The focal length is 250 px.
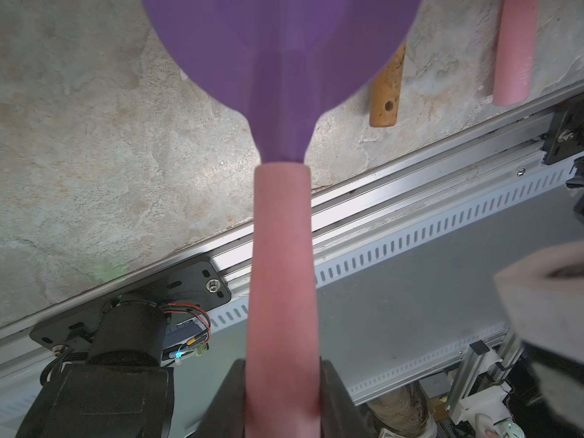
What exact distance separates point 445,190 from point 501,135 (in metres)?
0.08

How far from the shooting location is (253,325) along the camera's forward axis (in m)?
0.07

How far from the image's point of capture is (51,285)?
22.6 centimetres

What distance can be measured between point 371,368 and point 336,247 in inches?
14.20

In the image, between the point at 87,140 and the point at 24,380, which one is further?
the point at 24,380

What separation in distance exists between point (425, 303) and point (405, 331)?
73mm

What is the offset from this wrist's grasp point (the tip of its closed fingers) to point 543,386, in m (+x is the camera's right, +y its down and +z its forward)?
(0.078, -0.007, -0.019)

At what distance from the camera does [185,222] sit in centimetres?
23.1

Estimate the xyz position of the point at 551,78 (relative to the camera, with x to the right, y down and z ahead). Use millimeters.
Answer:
(264, -134, 264)

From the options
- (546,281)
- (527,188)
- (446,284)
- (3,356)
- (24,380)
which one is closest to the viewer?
(546,281)

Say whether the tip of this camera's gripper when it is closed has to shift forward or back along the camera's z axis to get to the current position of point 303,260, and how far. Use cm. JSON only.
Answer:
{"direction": "back", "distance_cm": 2.0}

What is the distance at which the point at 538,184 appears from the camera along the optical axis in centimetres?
34.2

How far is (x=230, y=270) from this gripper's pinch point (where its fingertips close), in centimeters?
19.5

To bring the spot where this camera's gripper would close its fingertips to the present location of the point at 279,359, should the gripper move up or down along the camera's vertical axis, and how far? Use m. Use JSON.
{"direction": "up", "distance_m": 0.019}

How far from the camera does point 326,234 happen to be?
0.29m

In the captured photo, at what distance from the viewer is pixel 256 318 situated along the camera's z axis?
0.07 metres

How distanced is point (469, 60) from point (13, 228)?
0.41 meters

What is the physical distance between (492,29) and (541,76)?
9.0 centimetres

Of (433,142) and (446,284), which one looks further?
(446,284)

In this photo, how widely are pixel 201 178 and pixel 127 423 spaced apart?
7.13 inches

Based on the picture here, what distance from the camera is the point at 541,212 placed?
379mm

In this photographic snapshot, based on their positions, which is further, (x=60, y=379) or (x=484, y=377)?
(x=484, y=377)

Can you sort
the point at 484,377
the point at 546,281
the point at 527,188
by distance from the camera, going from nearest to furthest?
the point at 546,281, the point at 527,188, the point at 484,377

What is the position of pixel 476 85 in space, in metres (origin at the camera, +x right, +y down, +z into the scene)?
(0.176, -0.118, 0.245)

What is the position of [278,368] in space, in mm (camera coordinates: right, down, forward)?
(-4, 37, 63)

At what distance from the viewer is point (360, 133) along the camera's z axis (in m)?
0.24

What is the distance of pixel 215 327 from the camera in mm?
313
